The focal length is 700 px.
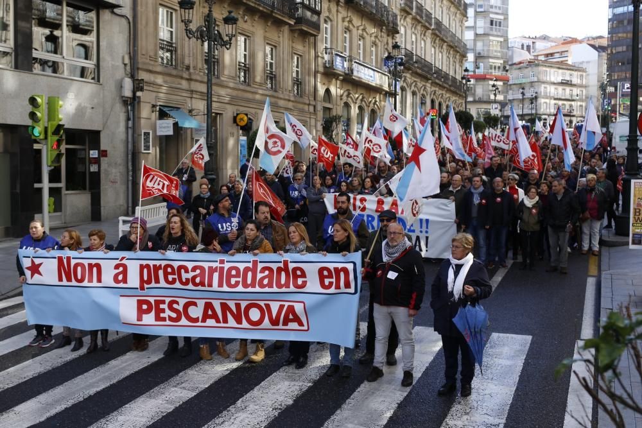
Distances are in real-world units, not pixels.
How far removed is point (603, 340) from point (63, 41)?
62.2ft

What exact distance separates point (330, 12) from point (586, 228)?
25.9m

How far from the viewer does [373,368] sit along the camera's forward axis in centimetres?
680

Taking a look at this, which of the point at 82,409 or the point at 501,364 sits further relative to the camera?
the point at 501,364

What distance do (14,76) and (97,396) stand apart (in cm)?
1296

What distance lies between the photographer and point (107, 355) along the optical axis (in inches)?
301

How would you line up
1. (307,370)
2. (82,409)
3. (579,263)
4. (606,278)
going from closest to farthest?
(82,409) < (307,370) < (606,278) < (579,263)

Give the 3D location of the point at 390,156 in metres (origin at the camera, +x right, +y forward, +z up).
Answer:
(2.24, 22.61, 1.86)

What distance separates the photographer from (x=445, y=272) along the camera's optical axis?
20.8ft

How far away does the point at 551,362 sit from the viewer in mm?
7238

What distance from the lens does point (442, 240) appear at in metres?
13.6

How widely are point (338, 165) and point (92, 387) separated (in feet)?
45.9

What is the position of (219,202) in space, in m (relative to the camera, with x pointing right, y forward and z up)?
(-1.43, 9.84, 0.16)

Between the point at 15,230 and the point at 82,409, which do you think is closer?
the point at 82,409

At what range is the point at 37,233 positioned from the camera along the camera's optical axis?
318 inches

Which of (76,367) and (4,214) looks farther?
(4,214)

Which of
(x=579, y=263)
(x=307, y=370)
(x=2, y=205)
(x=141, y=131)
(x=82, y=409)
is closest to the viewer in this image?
(x=82, y=409)

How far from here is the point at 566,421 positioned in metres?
5.68

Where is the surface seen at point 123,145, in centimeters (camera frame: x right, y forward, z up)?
(-588, 2089, 205)

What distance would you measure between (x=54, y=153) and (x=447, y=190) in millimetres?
7309

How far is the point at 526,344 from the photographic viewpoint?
787cm

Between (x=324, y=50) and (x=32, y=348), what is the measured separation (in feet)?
96.3

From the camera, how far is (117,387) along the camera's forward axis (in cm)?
657
